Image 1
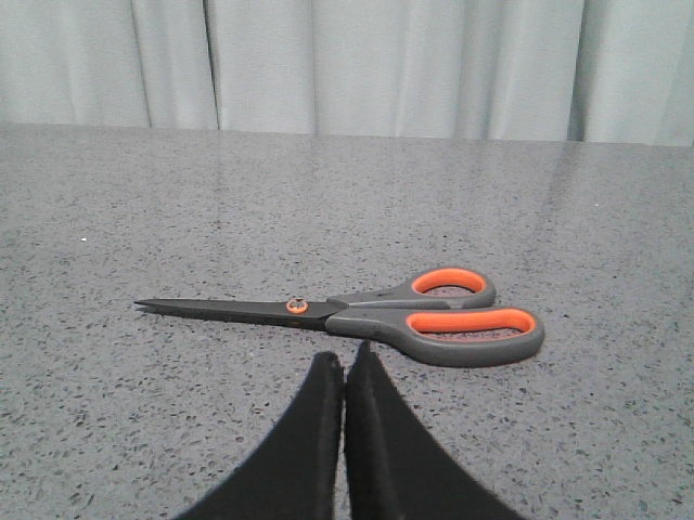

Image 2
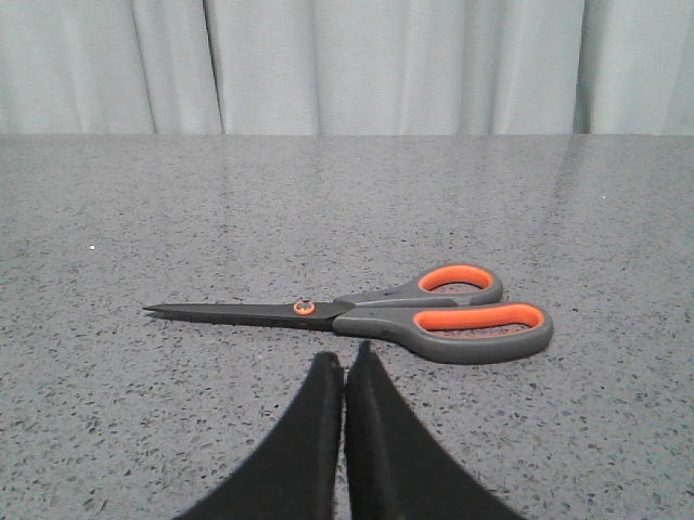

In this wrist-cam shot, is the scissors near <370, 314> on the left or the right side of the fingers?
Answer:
Right.
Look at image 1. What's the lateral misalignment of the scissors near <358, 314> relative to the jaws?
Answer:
0.7 cm to the right.
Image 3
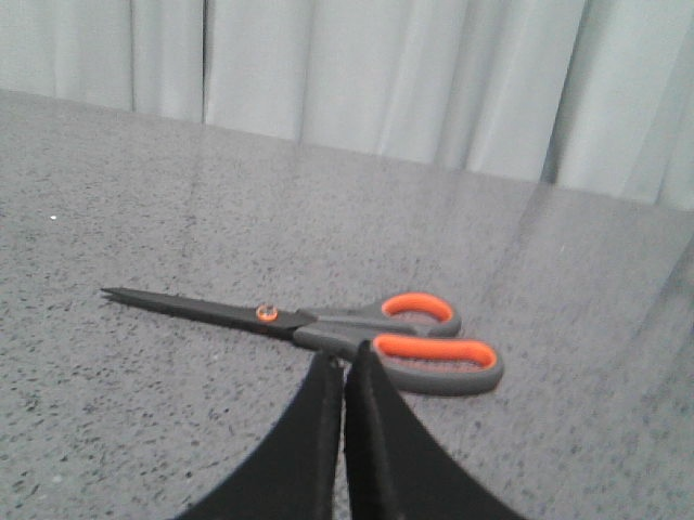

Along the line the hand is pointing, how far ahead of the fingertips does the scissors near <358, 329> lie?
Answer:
Roughly 13.5 cm.
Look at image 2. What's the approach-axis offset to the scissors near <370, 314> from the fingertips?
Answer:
Roughly 13.1 cm.
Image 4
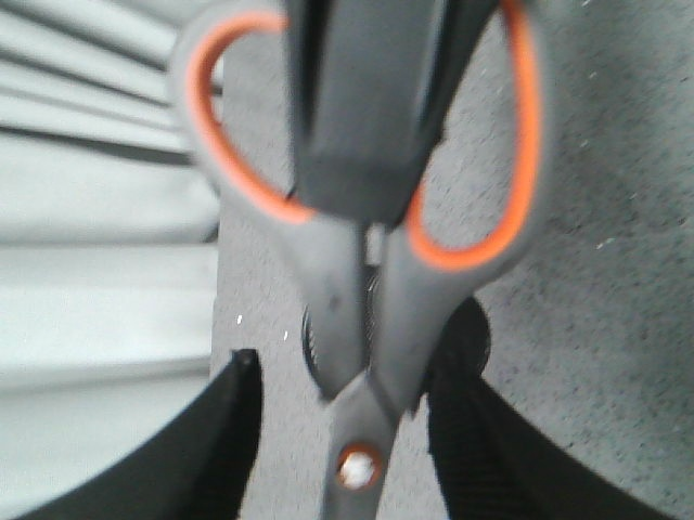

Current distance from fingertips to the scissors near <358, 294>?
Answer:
Roughly 2.5 cm.
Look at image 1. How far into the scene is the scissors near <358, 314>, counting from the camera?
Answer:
Roughly 25.8 cm.
